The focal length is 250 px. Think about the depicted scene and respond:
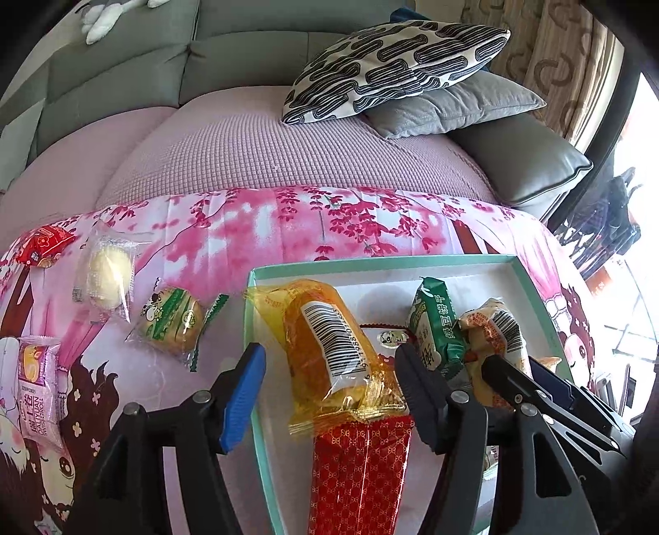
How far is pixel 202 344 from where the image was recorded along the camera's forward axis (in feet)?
0.56

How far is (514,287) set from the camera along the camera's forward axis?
0.787 feet

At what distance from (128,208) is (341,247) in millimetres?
269

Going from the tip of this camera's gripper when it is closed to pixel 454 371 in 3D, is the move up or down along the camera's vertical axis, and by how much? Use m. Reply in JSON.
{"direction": "down", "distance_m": 0.022}

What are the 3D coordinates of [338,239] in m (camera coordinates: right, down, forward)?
(0.010, -0.042, 0.241)

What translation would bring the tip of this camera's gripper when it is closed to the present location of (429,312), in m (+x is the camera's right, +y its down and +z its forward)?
(0.069, -0.015, 0.031)

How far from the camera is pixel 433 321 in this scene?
0.16 m

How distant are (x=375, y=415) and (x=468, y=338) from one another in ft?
0.27

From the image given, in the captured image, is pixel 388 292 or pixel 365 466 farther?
pixel 388 292

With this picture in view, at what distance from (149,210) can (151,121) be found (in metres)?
0.52

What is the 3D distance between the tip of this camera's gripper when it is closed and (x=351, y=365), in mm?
20

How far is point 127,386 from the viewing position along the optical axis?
13.7 cm

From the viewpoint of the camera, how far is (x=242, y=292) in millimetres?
198

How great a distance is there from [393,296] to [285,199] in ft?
0.50

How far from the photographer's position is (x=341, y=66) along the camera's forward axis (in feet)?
1.00

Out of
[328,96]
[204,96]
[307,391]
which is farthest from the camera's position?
[204,96]

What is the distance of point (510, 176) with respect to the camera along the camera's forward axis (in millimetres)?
366

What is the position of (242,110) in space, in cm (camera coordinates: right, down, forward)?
(-17.0, -34.5, 39.7)

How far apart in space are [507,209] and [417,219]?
23.3cm

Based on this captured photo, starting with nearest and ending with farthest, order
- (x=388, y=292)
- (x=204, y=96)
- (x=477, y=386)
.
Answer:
(x=477, y=386)
(x=388, y=292)
(x=204, y=96)

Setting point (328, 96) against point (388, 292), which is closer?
point (388, 292)

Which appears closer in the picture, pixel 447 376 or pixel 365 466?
pixel 365 466

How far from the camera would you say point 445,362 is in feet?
0.45

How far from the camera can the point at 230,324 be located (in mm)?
182

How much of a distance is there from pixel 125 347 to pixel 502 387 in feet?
0.88

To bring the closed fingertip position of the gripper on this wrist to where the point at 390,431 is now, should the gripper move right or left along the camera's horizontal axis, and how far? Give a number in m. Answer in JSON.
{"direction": "right", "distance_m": 0.036}

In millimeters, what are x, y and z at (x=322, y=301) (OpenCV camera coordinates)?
(-3, 10, 141)
